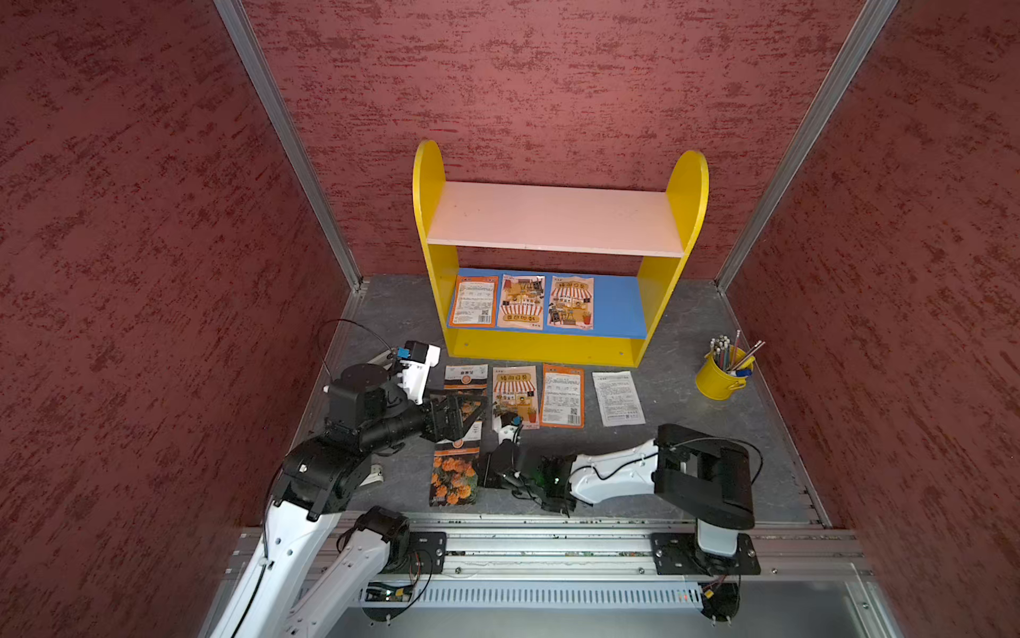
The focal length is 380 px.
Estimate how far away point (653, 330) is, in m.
0.90
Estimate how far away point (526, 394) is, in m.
0.98
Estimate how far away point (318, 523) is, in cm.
42.2
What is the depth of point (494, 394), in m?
0.97
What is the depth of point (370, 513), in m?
0.68
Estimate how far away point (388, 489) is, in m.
0.83
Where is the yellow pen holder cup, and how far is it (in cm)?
(717, 385), 91.1 cm
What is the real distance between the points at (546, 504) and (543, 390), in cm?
35.8
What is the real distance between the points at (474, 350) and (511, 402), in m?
0.18
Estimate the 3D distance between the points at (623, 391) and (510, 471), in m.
0.45
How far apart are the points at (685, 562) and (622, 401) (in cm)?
34.9
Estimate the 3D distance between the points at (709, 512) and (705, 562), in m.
0.29
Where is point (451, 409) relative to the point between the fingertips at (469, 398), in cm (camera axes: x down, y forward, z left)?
-0.1, -8.2, 1.5
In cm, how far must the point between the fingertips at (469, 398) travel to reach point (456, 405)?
10.1
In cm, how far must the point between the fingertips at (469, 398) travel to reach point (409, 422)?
12.6
